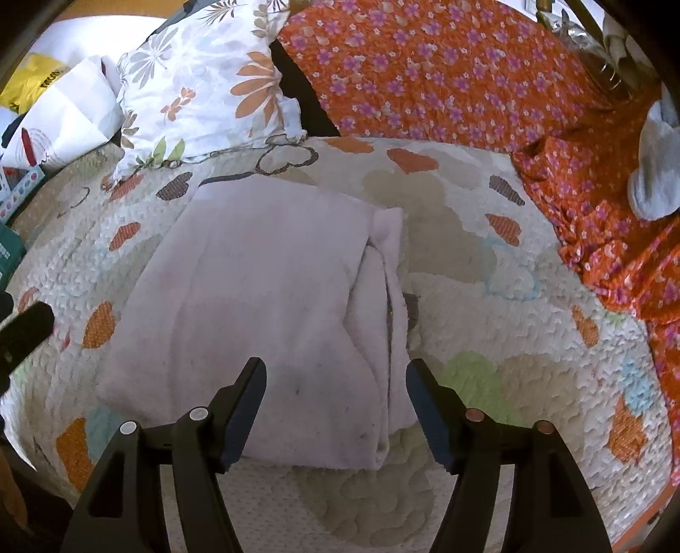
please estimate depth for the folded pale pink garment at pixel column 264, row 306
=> Close to 172 mm.
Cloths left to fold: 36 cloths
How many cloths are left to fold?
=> There are 36 cloths left to fold.
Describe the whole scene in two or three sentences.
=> A pale pink folded cloth lies on a light quilted cover decorated with hearts and other coloured patches. Behind it are a white pillow with a leaf and flower print and a bright floral fabric that drapes down the right side. Two dark gripper fingers reach in from the bottom of the view.
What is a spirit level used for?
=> A spirit level is used to check whether a surface is perfectly horizontal or vertical.
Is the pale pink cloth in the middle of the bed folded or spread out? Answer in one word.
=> Folded
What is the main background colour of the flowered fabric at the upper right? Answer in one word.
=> Orange
